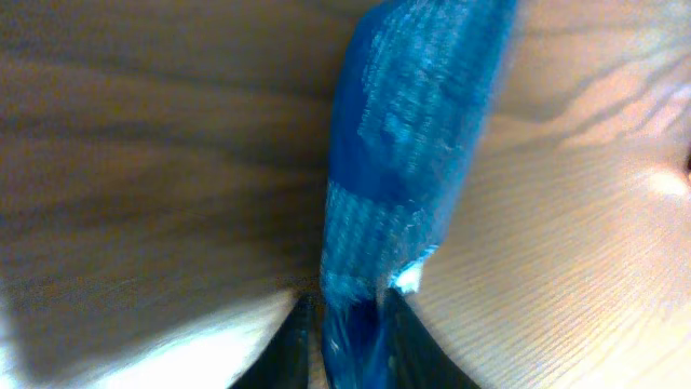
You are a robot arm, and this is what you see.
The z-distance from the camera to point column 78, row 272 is seventy-nine millimetres.
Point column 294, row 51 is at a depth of ninety-eight millimetres.
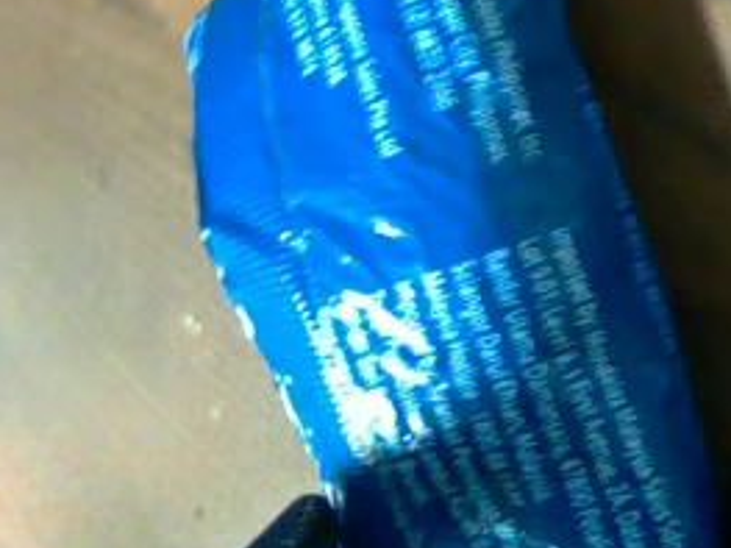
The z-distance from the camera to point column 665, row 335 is seventy-seven millimetres.
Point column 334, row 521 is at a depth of ninety-four millimetres.
